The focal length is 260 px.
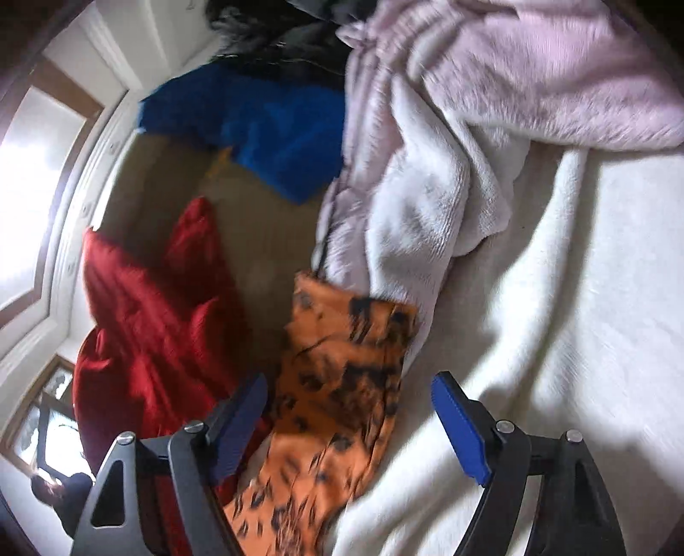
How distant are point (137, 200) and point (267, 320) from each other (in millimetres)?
320

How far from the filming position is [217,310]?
0.211m

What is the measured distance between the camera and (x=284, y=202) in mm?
215

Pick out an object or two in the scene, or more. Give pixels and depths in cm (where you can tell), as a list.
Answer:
- sleeve (342, 364)
- white bedding (556, 342): 8.3 cm

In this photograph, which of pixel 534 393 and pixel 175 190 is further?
pixel 175 190

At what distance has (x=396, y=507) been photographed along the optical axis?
114mm

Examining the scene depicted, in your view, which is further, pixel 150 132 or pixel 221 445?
pixel 150 132

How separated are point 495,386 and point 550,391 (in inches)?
1.09

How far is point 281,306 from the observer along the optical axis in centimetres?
20.8

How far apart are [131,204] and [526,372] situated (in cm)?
49.0

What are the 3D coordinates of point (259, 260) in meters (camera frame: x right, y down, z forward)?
(-0.074, -0.035, 0.215)

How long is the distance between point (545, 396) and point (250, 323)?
21.4 centimetres

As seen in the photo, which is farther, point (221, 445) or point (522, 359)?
point (522, 359)

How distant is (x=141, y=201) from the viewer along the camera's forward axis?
29.2 centimetres

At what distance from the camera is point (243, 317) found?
21.7 cm

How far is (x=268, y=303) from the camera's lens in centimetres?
21.0

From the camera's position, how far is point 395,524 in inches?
4.31

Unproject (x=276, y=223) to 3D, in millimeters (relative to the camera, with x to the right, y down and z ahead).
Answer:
(-61, -67, 215)
